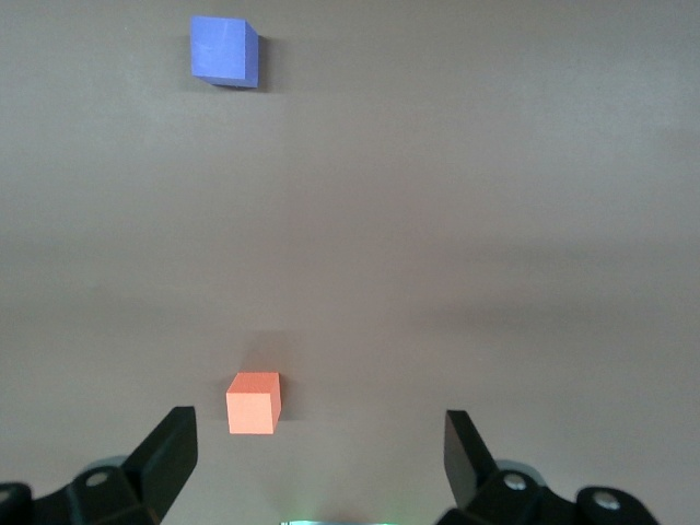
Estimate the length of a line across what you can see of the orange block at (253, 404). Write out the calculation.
Physical size ≈ 8.5 cm
Edges: (253, 372), (253, 434)
Size in pixels = 434 - 372 = 62 px
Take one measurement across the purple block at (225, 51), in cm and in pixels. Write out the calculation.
Physical size ≈ 7.5 cm
Edges: (190, 51), (258, 51)
Size in pixels = 258 - 190 = 68 px
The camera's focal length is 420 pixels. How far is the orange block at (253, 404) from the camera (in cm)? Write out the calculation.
Distance = focal length · physical size / size in pixels = 420 · 8.5 / 62 = 57.6 cm
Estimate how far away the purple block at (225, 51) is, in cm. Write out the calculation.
Distance = focal length · physical size / size in pixels = 420 · 7.5 / 68 = 46.3 cm
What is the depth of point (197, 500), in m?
0.675
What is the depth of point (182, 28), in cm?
50.2
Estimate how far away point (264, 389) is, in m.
0.574
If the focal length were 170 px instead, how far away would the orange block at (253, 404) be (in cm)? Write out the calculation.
Distance = focal length · physical size / size in pixels = 170 · 8.5 / 62 = 23.3 cm
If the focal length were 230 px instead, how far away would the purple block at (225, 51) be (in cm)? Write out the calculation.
Distance = focal length · physical size / size in pixels = 230 · 7.5 / 68 = 25.4 cm
